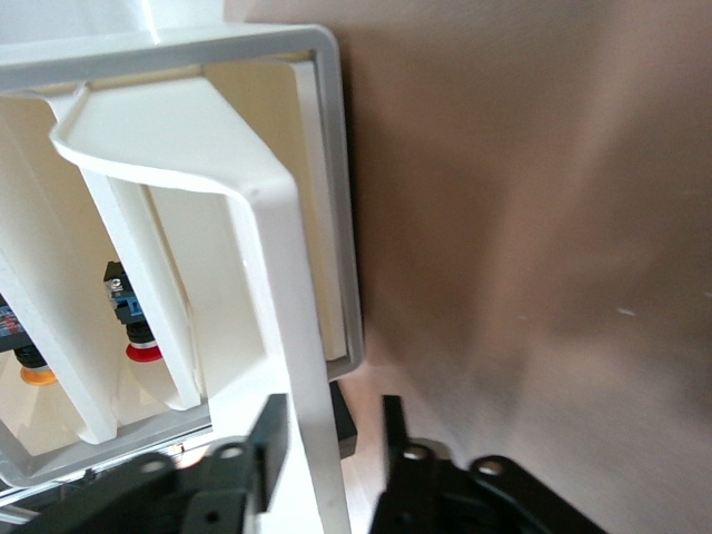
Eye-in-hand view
Measured in 3D, the distance from the point at 542,245 to the point at 660,88 is six centimetres.
The point at 317,43 has a depth from the camera of twenty-five centimetres.
From the camera, the point at 542,245 is more distant than the point at 660,88 by five centimetres.
